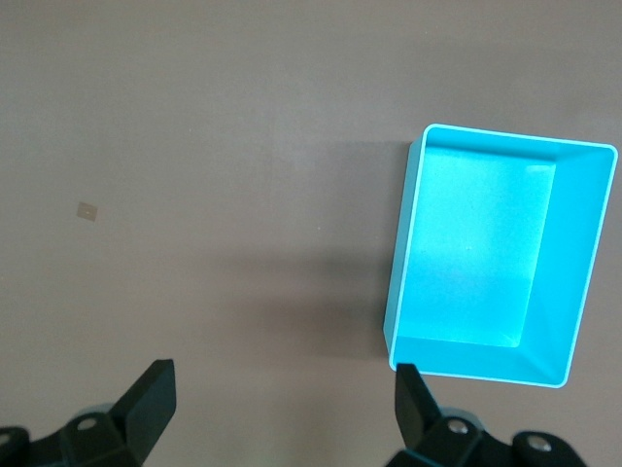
The depth at the bin near 501,253 is 56.3 cm.
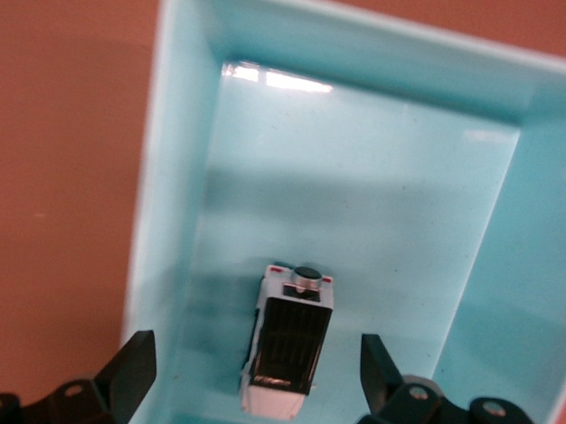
The depth at the inner divider near 485,259 is 25.7 cm.
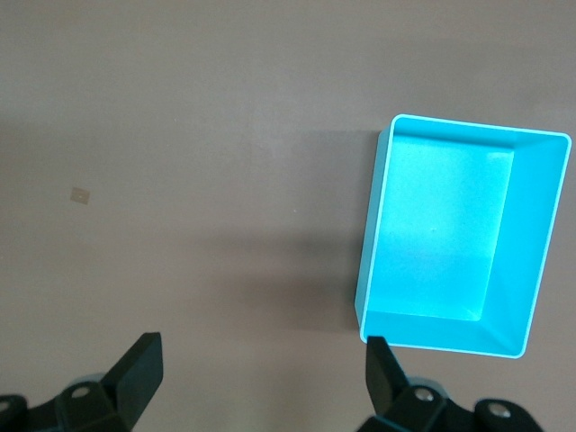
The depth at the bin near 441,235 is 56.4 cm.
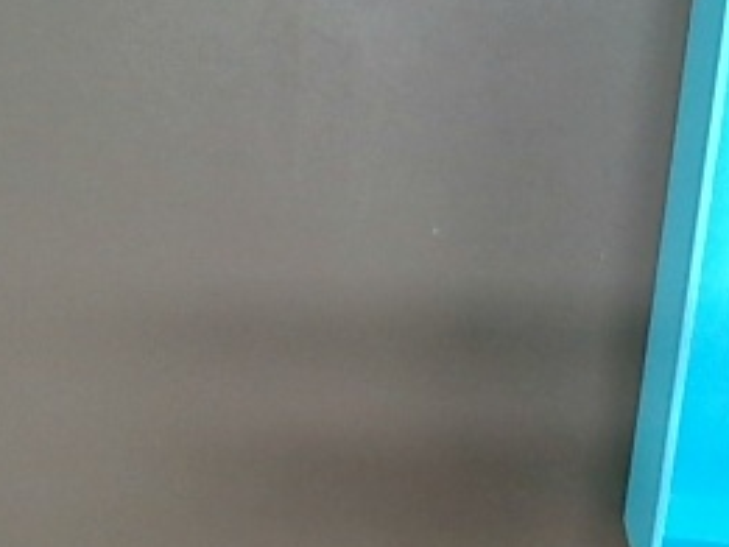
The depth at the spot at pixel 708,246 is 55.2 cm.
